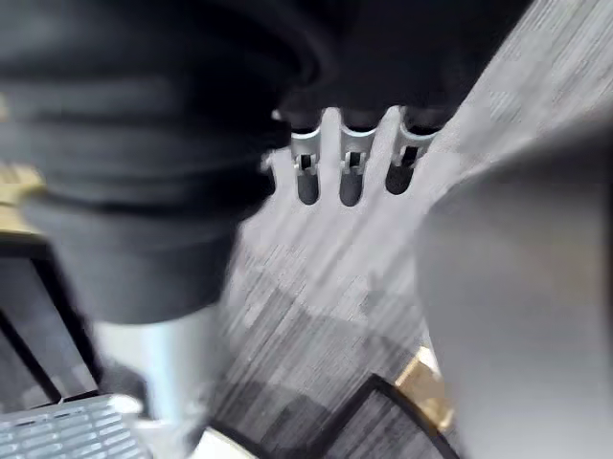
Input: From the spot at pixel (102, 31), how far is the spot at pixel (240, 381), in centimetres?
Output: 91.0 cm.
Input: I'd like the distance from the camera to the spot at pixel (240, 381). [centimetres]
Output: 83.9 cm.
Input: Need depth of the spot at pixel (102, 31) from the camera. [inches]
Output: 2.2 in.
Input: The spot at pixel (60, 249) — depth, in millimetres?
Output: 88 mm.
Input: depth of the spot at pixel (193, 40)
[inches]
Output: 2.4 in.
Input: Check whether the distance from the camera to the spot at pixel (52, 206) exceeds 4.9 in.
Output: No.
